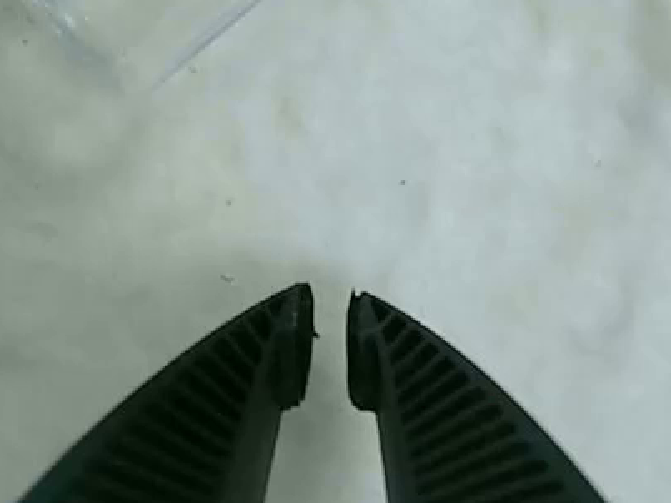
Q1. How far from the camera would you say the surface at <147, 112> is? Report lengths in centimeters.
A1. 15.9 cm

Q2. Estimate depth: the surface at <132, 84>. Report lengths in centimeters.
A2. 16.0 cm

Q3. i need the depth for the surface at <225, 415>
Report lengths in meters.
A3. 0.104 m

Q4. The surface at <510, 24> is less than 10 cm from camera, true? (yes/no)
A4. No

